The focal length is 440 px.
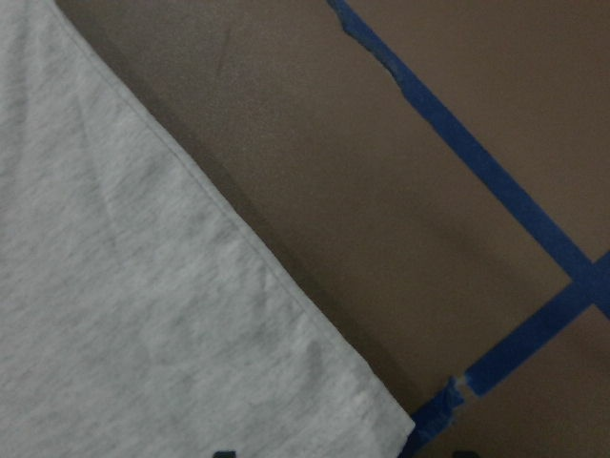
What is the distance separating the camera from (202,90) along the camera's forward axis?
188 millimetres

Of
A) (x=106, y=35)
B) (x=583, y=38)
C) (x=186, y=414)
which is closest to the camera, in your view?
(x=186, y=414)

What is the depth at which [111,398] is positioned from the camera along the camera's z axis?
161 millimetres

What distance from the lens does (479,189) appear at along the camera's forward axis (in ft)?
0.552

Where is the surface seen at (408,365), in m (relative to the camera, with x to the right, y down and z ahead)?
(0.036, 0.049, 0.156)

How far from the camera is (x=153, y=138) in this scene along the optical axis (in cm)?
18.4

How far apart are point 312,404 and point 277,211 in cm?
7.2

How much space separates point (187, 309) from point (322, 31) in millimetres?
129

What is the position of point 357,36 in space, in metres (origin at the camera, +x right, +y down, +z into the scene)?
(0.022, -0.081, 0.187)

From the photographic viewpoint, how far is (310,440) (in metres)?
0.150

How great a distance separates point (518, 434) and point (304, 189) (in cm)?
11.4

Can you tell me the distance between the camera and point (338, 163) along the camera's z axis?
176 millimetres

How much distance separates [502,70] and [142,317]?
173mm

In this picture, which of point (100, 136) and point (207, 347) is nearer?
point (207, 347)

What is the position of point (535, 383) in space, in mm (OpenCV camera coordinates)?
(79, 53, 151)

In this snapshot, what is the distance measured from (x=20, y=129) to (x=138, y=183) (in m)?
0.062

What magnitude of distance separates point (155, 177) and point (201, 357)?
2.92 inches

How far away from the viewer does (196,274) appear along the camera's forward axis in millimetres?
170

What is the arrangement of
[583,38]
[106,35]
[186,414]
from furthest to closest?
[106,35]
[583,38]
[186,414]

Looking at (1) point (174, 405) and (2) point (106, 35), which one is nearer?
(1) point (174, 405)

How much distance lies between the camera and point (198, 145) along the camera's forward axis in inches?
7.19

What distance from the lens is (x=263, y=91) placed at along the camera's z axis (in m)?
0.186

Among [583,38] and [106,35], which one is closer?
[583,38]
